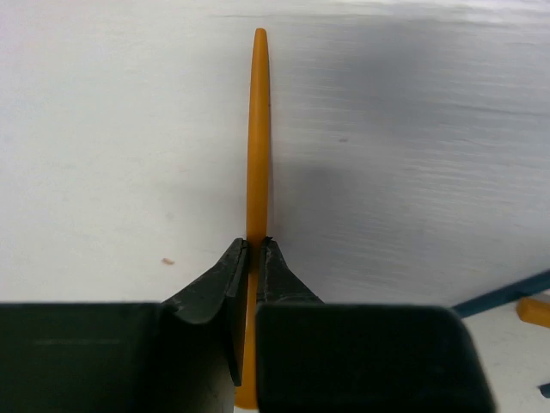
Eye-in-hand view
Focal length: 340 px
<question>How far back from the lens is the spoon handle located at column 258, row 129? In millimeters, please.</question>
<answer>~129 millimeters</answer>
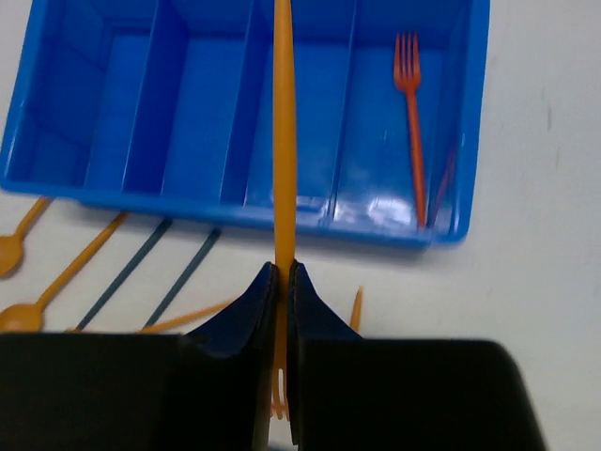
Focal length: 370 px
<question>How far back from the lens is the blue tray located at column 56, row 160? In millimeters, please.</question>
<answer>~320 millimeters</answer>
